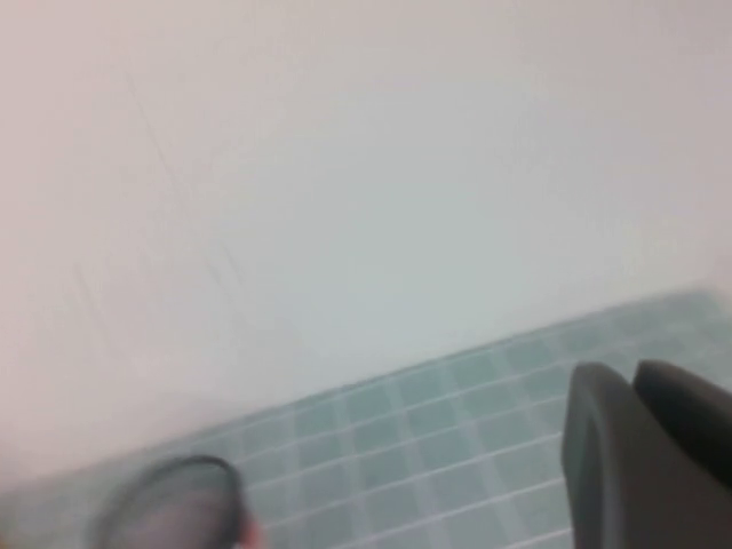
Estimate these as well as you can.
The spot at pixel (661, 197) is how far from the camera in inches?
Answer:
24.7 in
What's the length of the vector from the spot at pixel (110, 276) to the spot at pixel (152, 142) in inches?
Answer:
5.2 in
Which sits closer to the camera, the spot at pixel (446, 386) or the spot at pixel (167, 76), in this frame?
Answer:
The spot at pixel (167, 76)
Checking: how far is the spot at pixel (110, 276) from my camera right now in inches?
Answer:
24.0 in
